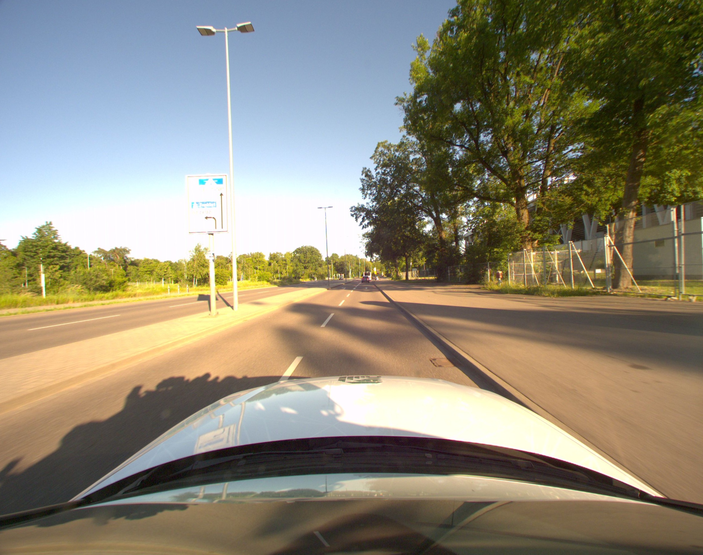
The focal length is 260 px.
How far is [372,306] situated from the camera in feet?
43.4

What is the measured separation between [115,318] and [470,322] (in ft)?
43.9

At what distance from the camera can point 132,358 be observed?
482 cm

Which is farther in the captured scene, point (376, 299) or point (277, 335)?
point (376, 299)

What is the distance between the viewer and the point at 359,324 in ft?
27.3

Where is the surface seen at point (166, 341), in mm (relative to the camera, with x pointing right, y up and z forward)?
(-4287, -1460, 5934)

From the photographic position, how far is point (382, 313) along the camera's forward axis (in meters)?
10.8

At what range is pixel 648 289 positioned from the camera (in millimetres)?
11945

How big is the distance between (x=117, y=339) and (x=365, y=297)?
14362 millimetres

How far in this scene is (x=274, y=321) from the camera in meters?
9.11

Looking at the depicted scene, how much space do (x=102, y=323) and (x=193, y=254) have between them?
95.3ft

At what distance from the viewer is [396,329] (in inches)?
299

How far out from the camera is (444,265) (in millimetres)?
34937

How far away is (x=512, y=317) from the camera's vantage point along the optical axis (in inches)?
302

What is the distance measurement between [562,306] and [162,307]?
18355mm

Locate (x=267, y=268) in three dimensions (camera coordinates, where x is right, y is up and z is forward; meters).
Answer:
(-22.23, 1.91, 66.08)

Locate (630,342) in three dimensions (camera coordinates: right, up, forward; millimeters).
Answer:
(4917, -1184, 4715)

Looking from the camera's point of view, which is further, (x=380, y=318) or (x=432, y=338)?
(x=380, y=318)

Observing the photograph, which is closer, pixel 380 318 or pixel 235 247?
pixel 380 318

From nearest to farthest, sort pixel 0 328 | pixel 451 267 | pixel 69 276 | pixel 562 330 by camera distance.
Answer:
pixel 562 330 → pixel 0 328 → pixel 69 276 → pixel 451 267

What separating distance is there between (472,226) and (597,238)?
2860 centimetres

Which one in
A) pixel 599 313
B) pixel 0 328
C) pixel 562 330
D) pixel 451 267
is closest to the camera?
pixel 562 330

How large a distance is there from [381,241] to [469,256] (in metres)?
19.1
